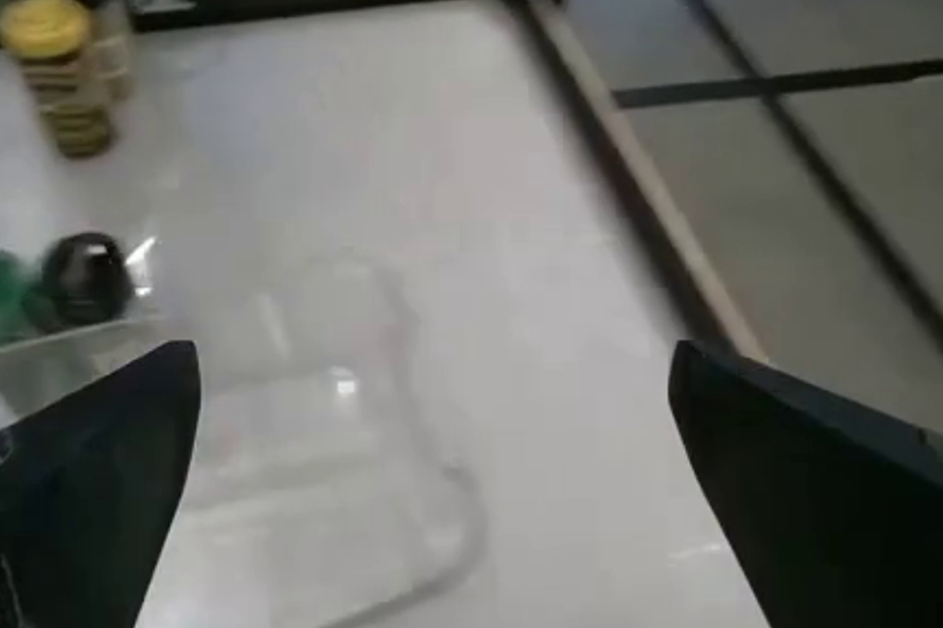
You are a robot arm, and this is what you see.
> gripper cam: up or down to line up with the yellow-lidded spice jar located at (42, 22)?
up
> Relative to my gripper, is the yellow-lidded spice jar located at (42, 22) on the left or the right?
left
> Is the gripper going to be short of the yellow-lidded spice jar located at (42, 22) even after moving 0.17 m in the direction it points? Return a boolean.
True
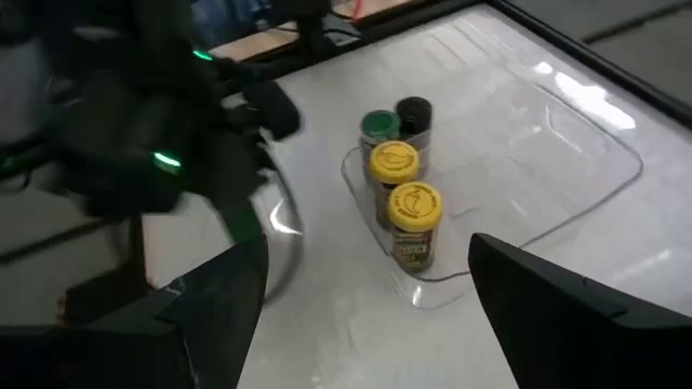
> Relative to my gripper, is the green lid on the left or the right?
right
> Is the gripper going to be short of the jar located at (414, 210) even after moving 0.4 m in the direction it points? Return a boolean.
False
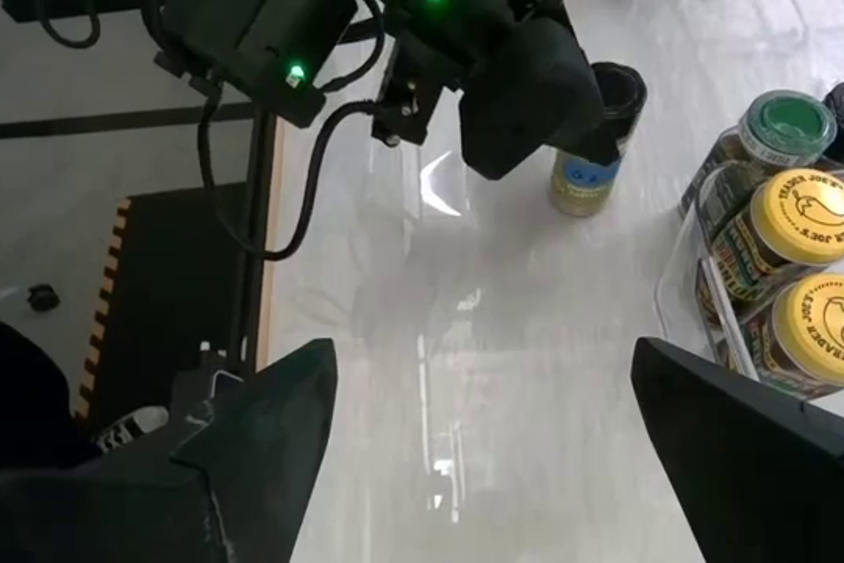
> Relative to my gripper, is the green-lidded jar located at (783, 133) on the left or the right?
right
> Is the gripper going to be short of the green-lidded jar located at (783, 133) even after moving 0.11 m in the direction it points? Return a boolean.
True
